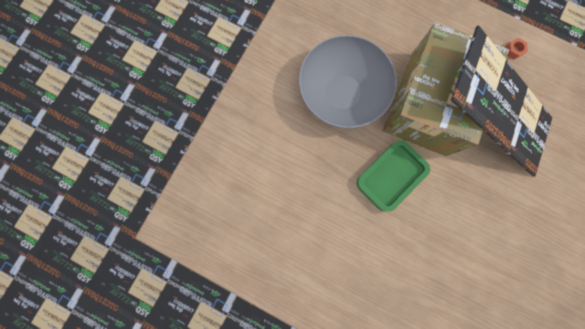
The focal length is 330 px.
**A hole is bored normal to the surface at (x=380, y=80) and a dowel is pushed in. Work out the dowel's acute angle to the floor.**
roughly 45 degrees

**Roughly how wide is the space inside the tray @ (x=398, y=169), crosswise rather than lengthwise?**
roughly 5.1cm

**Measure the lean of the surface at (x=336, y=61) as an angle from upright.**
roughly 54 degrees

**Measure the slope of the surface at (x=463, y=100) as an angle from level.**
roughly 34 degrees

